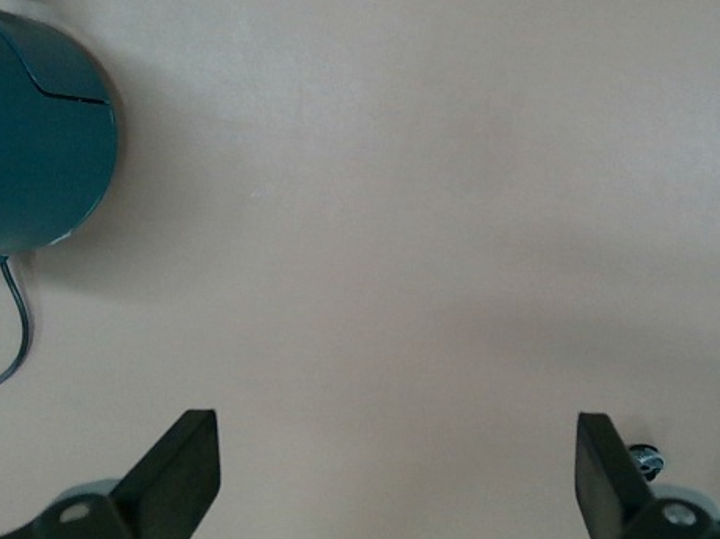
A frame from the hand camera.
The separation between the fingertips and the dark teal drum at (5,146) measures 425 mm.
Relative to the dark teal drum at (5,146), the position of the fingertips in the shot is lower.
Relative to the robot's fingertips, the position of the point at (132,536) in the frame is lower.
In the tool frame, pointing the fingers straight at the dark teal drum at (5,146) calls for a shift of 303 mm to the left and 92 mm up.
